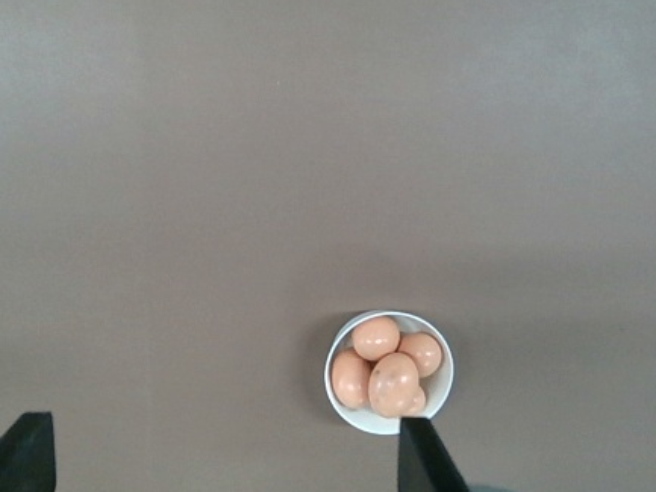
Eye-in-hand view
the spot at pixel (x=28, y=147)/the spot at pixel (x=215, y=467) closer to camera: The spot at pixel (x=28, y=147)
deeper object, the spot at pixel (x=471, y=445) vs the spot at pixel (x=143, y=146): The spot at pixel (x=471, y=445)
depth to the spot at pixel (x=146, y=31): 51.1 cm
the spot at pixel (x=247, y=421) camera distance: 59.1 cm
point-to-point distance the spot at pixel (x=28, y=147)–the spot at pixel (x=146, y=31): 15.5 cm
